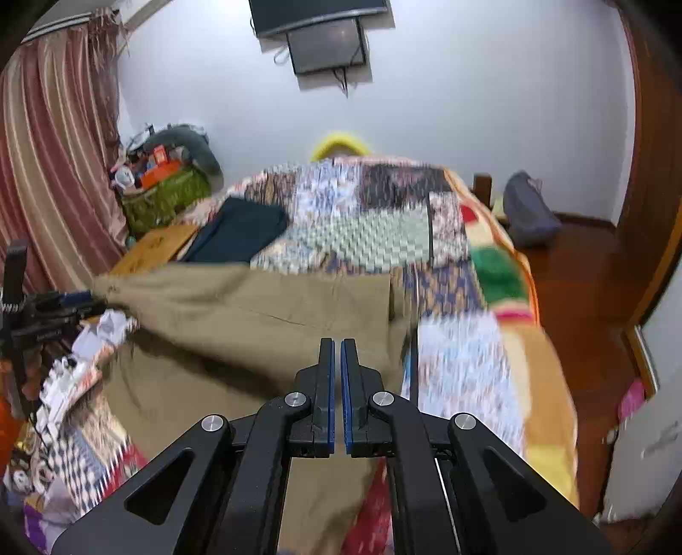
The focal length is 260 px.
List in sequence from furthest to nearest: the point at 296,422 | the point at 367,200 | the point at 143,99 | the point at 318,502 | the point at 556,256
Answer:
the point at 143,99 > the point at 556,256 > the point at 367,200 > the point at 318,502 > the point at 296,422

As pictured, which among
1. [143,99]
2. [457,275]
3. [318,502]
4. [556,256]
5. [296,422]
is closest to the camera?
[296,422]

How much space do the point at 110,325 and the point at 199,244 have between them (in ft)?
1.147

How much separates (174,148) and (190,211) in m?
0.722

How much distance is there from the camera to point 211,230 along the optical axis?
23.68 inches

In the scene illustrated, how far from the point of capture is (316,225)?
584mm

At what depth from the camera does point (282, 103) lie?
1.283m

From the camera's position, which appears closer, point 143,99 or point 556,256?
point 556,256

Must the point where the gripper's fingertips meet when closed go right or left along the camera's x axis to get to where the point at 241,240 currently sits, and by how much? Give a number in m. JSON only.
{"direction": "left", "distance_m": 0.212}

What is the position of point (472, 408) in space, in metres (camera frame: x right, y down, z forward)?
(0.130, 0.118, 0.201)

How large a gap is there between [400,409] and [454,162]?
1.633 metres

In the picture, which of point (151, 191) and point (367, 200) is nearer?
point (367, 200)

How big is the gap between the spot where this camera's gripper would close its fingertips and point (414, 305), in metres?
0.258

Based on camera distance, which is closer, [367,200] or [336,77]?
[367,200]

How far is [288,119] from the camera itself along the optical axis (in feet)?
4.430

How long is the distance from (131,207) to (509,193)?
2.489 meters

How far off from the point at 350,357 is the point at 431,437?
0.049 m

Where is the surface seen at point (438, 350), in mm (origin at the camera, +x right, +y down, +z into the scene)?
(118, 77, 273)

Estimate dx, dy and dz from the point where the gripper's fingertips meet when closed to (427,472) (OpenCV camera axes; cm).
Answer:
(2.1, 0.8, -8.2)

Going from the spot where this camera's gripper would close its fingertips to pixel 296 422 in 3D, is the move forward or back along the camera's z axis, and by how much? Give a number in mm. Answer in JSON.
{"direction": "back", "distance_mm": 58}

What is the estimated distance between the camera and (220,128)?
1.430 metres

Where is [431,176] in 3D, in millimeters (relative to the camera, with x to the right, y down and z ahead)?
(258, -282, 625)

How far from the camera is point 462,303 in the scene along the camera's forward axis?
33.2 centimetres

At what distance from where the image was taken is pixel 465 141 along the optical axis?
123.1 cm

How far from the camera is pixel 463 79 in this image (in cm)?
97.3

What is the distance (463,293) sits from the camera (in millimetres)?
348
